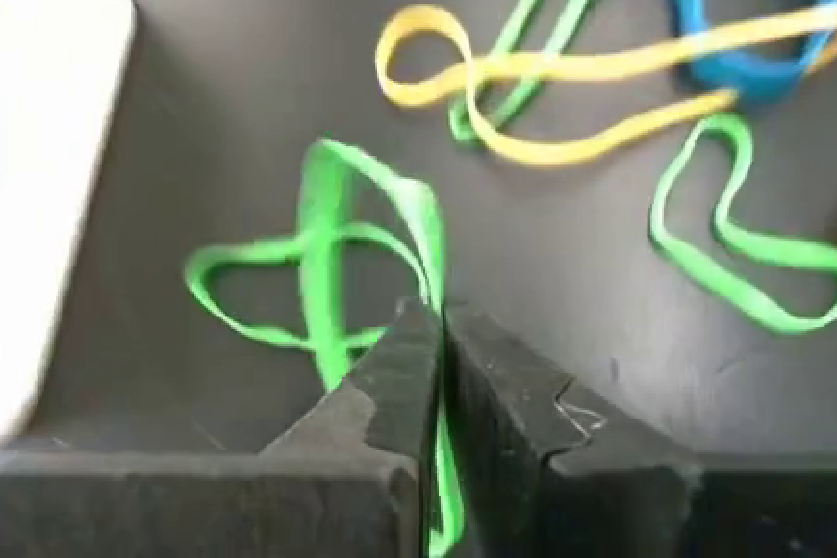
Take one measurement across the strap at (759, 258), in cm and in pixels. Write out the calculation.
Physical size ≈ 5.8 cm
Edge pixels: (677, 155), (815, 328)
Size in pixels = √((815 - 677)² + (328 - 155)²) = 221 px
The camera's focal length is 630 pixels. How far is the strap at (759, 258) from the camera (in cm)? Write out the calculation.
Depth = focal length · physical size / size in pixels = 630 · 5.8 / 221 = 16.5 cm
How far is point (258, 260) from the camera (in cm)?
19.9
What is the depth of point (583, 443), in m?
0.060
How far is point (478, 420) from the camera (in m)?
0.080
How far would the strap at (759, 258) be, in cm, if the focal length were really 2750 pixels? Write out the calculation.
Depth = focal length · physical size / size in pixels = 2750 · 5.8 / 221 = 72.2 cm
